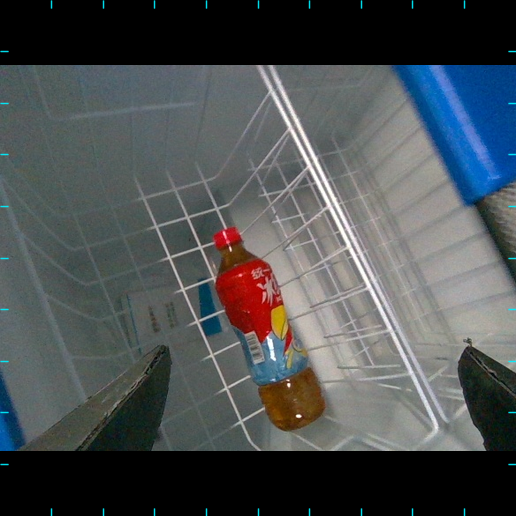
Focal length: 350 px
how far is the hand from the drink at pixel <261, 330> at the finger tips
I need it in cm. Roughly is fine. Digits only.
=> 27
